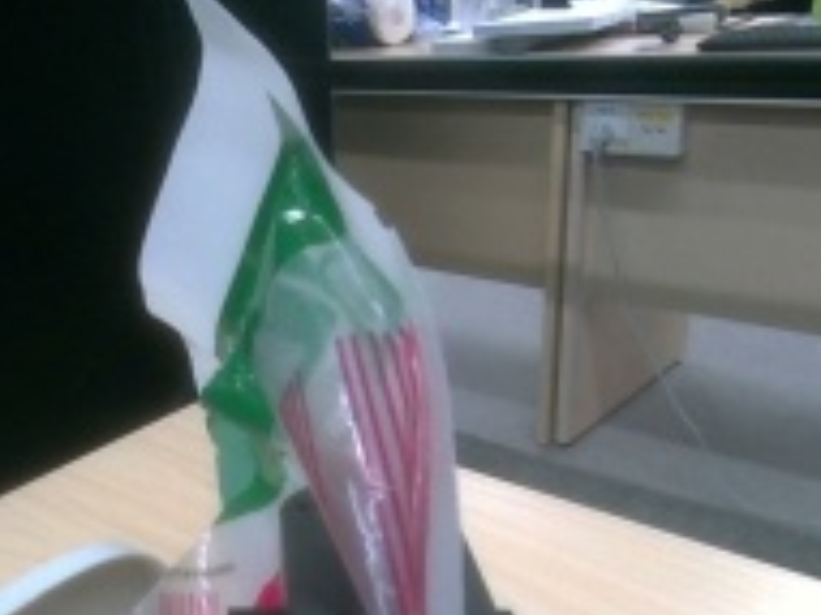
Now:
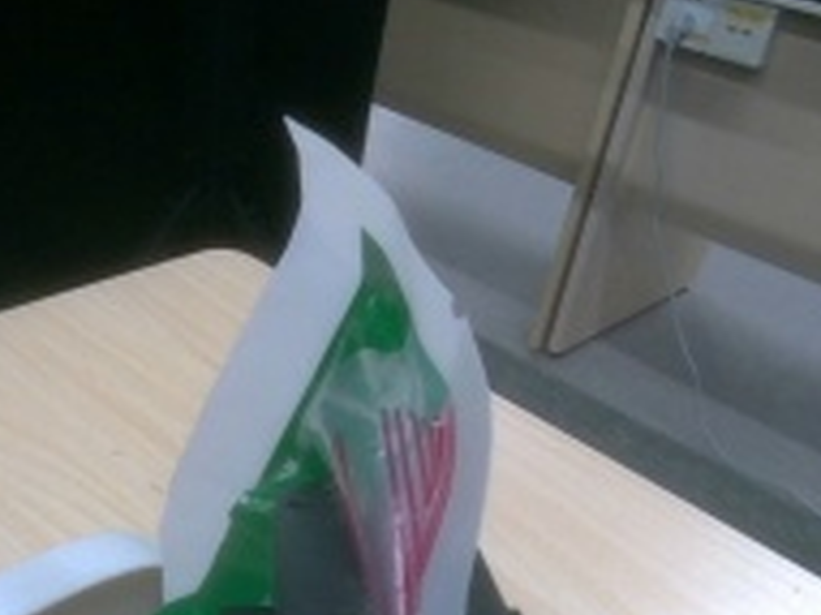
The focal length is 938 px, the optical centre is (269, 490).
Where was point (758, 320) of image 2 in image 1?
[754, 376]
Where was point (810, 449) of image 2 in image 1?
out of view
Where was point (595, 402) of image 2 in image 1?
[611, 480]
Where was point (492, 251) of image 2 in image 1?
[487, 363]
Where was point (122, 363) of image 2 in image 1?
[140, 500]
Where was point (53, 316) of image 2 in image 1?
[79, 474]
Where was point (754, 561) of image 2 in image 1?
[693, 557]
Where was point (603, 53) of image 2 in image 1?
[540, 171]
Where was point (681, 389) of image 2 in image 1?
[692, 453]
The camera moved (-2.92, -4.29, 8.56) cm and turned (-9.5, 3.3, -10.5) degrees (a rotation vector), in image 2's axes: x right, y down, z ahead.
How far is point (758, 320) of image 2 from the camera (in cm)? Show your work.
Same point in image 1: (754, 376)
Lens distortion: small
Without the rotation = (754, 376) rotated by (9.5, -3.3, 10.5) degrees = (726, 307)
Disparity in x = 726 − 758 = -32 px
Pixels from centre = 726 − 269 = 457 px
Depth = (focal length × move right − pixels from centre × move ahead) / disparity = (938 × (-2.92) − 457 × 8.56) / (-32) = (-2738.96 − 3911.92) / (-32) = -6650.88 / (-32) = 207.8 cm
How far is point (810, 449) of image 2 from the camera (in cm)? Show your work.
Same point in image 1: out of view, so can't triangulate
Depth ≈ 173.7 cm
